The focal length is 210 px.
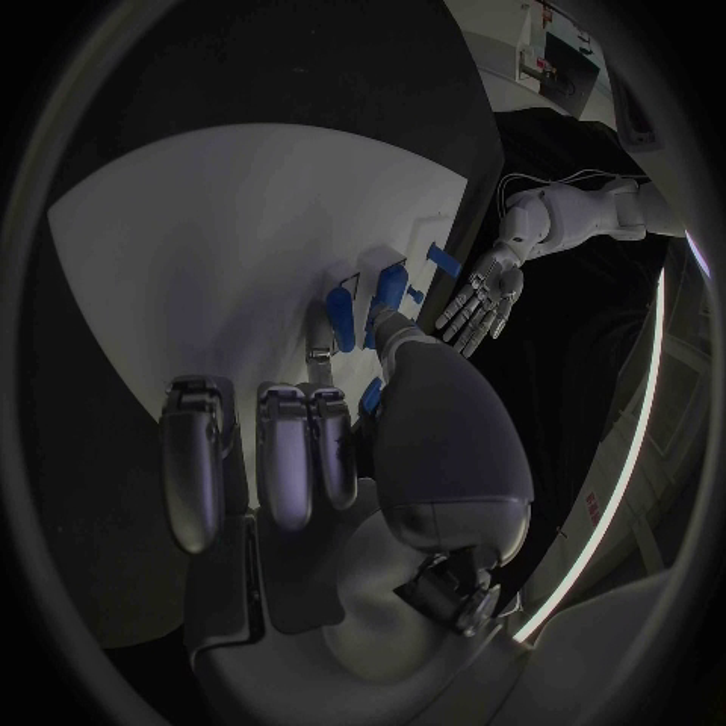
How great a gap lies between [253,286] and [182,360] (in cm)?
4.1

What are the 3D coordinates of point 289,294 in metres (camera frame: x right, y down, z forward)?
(-0.036, -0.029, 0.102)

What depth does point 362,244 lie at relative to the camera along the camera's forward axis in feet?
0.414

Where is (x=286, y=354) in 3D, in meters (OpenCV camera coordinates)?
(-0.045, -0.004, 0.125)

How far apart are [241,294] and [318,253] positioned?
4.4 centimetres

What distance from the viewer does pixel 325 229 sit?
0.097 metres

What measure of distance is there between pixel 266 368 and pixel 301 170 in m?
0.088

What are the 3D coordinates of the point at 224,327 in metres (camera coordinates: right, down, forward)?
(-0.060, -0.013, 0.080)

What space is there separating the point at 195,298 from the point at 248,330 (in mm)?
32

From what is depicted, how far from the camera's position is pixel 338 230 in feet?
0.341

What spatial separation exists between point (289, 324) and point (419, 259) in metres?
0.170

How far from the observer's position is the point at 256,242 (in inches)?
2.85

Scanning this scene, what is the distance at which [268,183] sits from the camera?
62 millimetres

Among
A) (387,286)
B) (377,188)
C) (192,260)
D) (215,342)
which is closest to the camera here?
(192,260)

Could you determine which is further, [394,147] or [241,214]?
[394,147]

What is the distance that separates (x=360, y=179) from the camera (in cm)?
9.5

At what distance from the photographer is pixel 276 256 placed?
83 millimetres

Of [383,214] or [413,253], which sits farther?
[413,253]

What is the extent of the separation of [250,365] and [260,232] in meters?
0.059

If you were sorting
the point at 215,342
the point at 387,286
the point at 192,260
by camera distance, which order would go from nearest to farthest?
the point at 192,260 < the point at 215,342 < the point at 387,286

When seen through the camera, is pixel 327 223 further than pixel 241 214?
Yes

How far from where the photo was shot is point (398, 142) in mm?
99

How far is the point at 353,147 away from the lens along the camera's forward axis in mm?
80
